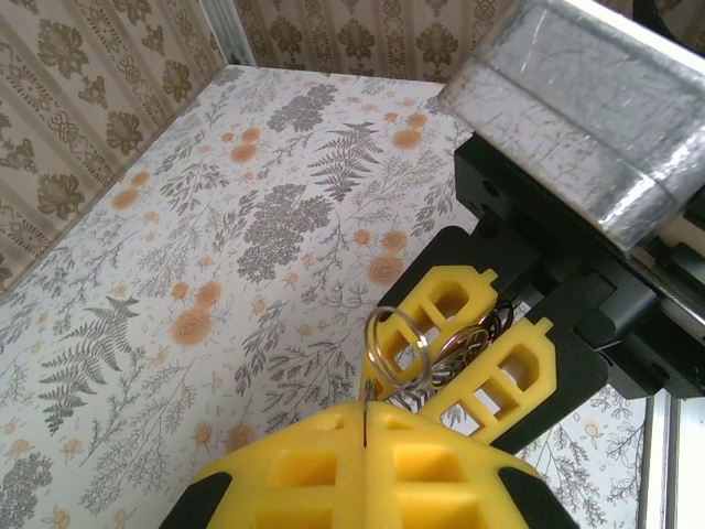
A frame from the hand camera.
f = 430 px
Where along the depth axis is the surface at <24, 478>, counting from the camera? Around 39.9 cm.
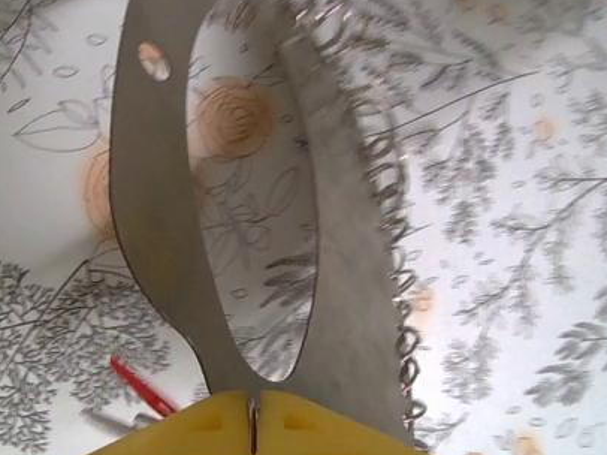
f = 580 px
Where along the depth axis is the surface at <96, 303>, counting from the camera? Around 18.0 cm.
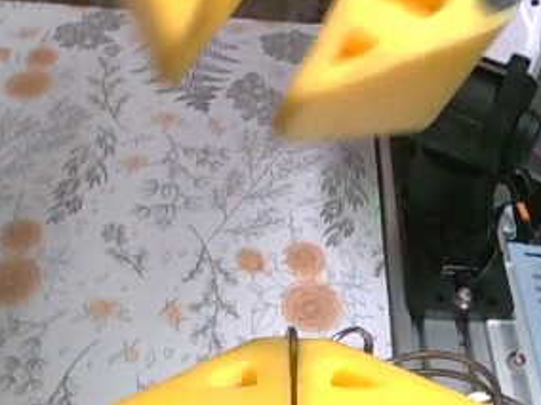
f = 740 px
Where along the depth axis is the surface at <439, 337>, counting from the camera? Around 50.0 cm.
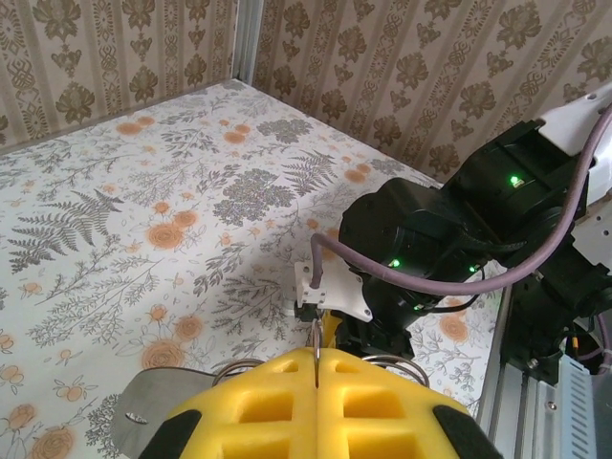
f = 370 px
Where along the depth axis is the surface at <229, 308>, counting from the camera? Around 43.4 cm.
